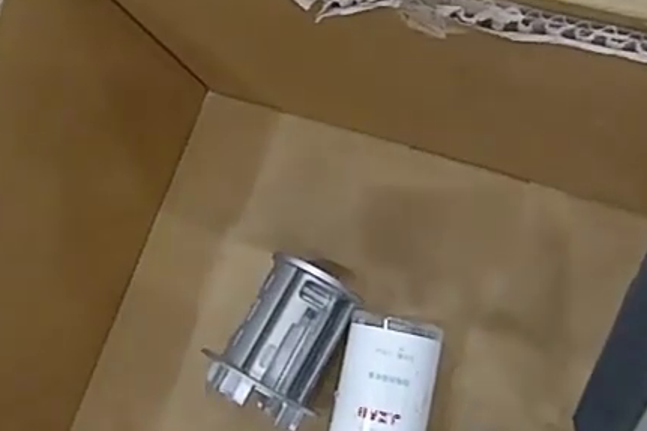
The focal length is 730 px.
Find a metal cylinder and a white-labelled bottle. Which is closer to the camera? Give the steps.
Metal cylinder: pixel (294, 325), depth ~ 30.4 cm
White-labelled bottle: pixel (382, 413), depth ~ 27.4 cm
Compare the depths: 27.4 < 30.4
Closer to the camera: white-labelled bottle
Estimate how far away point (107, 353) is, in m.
0.35
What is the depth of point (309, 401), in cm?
31.9
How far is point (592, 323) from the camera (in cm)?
30.8
